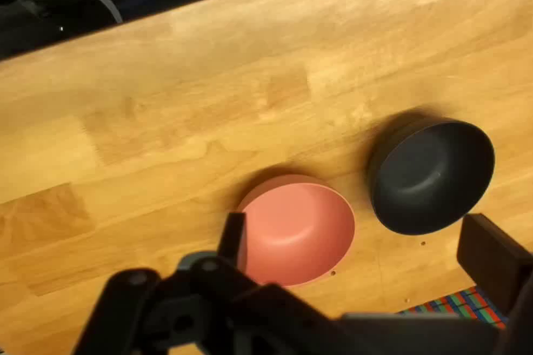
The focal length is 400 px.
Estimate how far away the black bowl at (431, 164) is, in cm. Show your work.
True size: about 17.2 cm
Edges: (368, 168), (488, 184)
Apparent size = sqrt((488 - 368)^2 + (184 - 168)^2) = 121 px
Depth = focal length * true size / apparent size = 400 * 17.2 / 121 = 56.9 cm
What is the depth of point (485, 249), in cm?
14.2
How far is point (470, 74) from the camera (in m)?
0.527
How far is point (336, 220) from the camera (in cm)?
56.6
